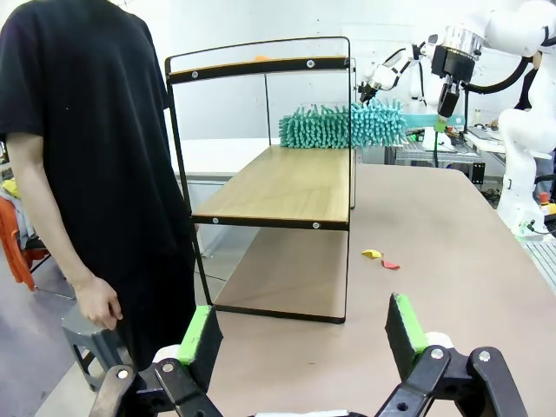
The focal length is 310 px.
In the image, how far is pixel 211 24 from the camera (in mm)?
2136

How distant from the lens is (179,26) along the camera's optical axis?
1711 mm

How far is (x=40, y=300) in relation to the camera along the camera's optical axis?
172.6 cm

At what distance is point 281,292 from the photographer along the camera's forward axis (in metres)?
0.50

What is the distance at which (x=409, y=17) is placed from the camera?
271.5 centimetres

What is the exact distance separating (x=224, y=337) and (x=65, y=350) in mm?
1570

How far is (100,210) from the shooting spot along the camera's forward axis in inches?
20.09

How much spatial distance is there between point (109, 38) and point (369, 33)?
10.578ft

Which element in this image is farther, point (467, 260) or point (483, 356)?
point (467, 260)

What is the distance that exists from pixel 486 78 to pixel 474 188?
299.0cm

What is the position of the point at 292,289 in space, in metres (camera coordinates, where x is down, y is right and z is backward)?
(0.108, 0.013, -0.501)

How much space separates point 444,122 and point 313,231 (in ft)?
1.17

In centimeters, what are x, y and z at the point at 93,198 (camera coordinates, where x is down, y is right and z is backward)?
(-4.5, -34.7, -49.5)

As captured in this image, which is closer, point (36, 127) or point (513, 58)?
point (36, 127)

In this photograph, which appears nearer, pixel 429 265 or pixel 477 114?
pixel 429 265

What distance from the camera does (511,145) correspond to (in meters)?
0.79

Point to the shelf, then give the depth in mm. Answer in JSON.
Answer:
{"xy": [287, 182], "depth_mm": 476}

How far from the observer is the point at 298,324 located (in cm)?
42.6
